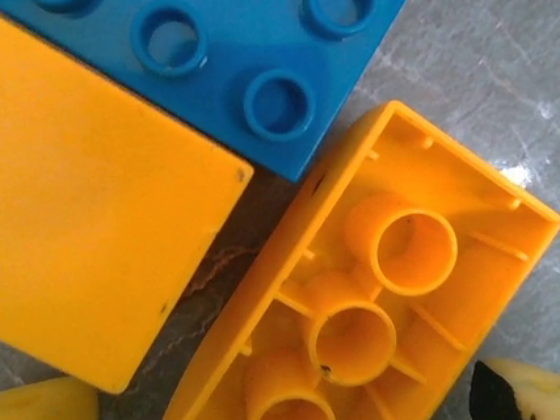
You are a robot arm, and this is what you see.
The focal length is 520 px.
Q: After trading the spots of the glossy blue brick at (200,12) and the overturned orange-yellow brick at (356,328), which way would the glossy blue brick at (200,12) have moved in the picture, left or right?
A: right
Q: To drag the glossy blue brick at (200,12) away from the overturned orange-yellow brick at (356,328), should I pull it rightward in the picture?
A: no
